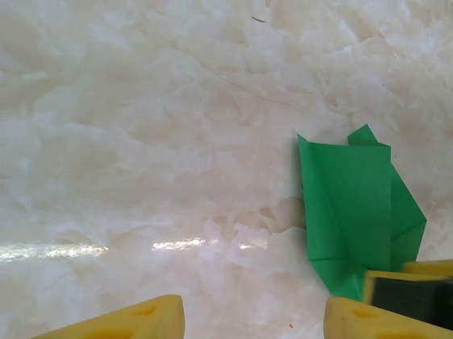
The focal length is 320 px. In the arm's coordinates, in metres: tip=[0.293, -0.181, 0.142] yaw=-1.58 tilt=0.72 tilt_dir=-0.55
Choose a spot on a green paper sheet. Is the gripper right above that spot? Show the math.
Green paper sheet: at (366, 221)
Spot straight below the gripper: (174, 272)
Gap right in the picture ≈ 0.129 m
Gap up in the picture ≈ 0.036 m
Picture right, in the arm's axes = (cos(yaw), sin(yaw)) = (cos(-1.58), sin(-1.58)) = (-0.009, -1.000)
Picture up, in the arm's axes = (-sin(yaw), cos(yaw)) = (1.000, -0.009)
Move = gap right × picture right + gap up × picture up = 0.129 × (-0.009, -1.000) + 0.036 × (1.000, -0.009) = (0.035, -0.129) m
Target = tip + move = (0.293, -0.181) + (0.035, -0.129) = (0.328, -0.310) m
Distance to move = √(0.035² + (-0.129)²) = 0.134 m
Lined up (within 0.02 m)? 0.134 ≥ 0.02, so no
